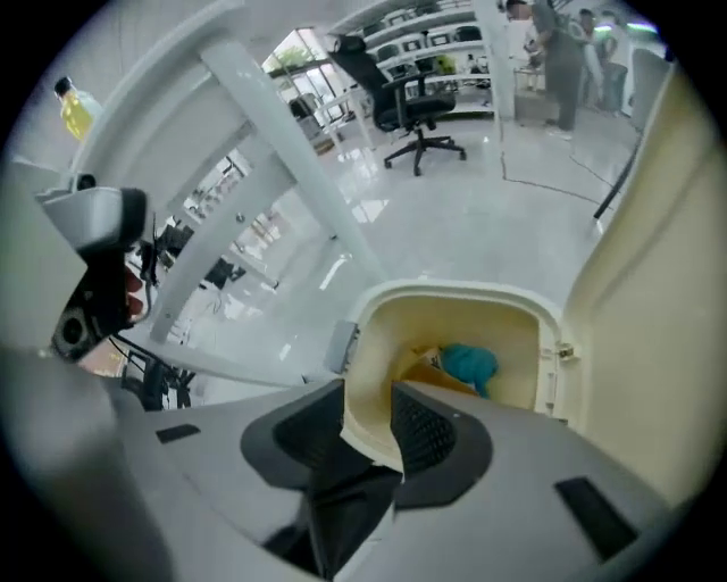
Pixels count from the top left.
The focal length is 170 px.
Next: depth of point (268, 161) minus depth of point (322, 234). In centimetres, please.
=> -96.1 cm
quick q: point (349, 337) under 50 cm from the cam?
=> Yep
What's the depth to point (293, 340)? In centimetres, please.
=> 78.3 cm
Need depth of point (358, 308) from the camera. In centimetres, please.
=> 22.7 cm
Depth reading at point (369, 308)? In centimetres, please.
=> 22.4 cm
